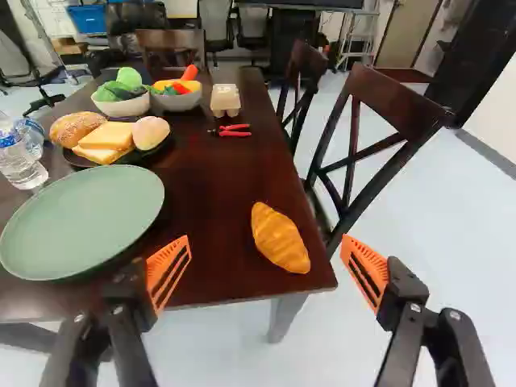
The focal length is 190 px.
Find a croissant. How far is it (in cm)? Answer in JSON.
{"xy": [278, 241], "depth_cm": 27.6}
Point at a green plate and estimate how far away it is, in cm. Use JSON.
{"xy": [90, 214], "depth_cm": 34.0}
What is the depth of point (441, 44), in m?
3.448
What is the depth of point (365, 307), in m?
0.897
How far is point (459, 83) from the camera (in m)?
2.089
